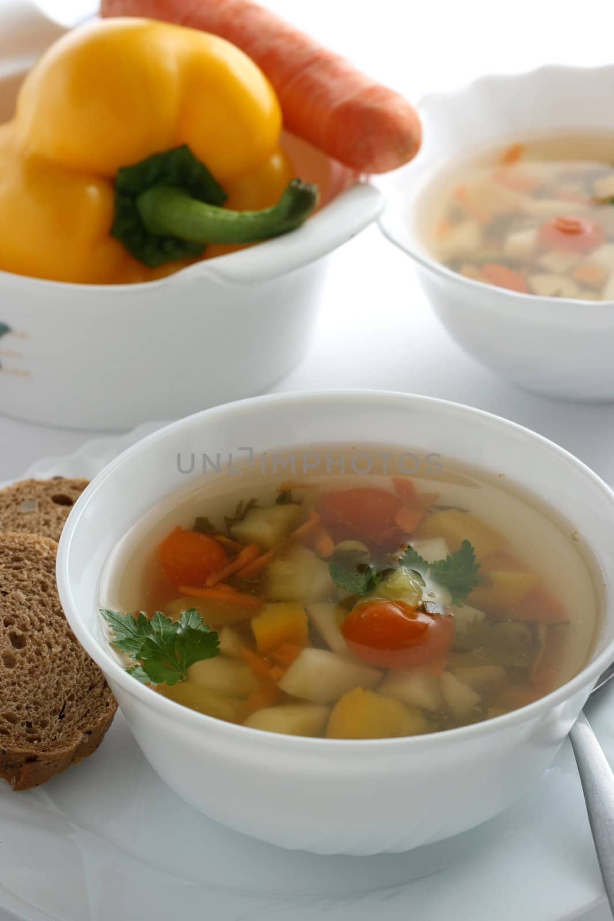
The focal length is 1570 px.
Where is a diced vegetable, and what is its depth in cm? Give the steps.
Position in the image: (326, 676)
Endpoints: (281, 680), (380, 673)
Size in the image = √((380 − 281)² + (680 − 673)²) = 99 px
True size ≈ 2.4 cm
Depth = focal length × true size / size in the image = 1570 × 2.4 / 99 = 38.1 cm
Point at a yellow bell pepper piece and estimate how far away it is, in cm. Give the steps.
Position in the image: (280, 625)
Endpoints: (254, 635), (305, 616)
Size in the image = √((305 − 254)² + (635 − 616)²) = 54 px
True size ≈ 1.4 cm
Depth = focal length × true size / size in the image = 1570 × 1.4 / 54 = 40.7 cm
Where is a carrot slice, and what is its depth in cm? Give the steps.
Position in the image: (222, 596)
Endpoints: (179, 588), (262, 602)
Size in the image = √((262 − 179)² + (602 − 588)²) = 84 px
True size ≈ 2.2 cm
Depth = focal length × true size / size in the image = 1570 × 2.2 / 84 = 41.1 cm
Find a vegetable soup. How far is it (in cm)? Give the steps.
Position in the image: (351, 601)
Endpoints: (101, 597), (595, 601)
Size in the image = √((595 − 101)² + (601 − 597)²) = 494 px
True size ≈ 12.6 cm
Depth = focal length × true size / size in the image = 1570 × 12.6 / 494 = 40.0 cm
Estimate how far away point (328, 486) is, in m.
0.441
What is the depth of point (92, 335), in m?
0.499
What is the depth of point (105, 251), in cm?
52.2
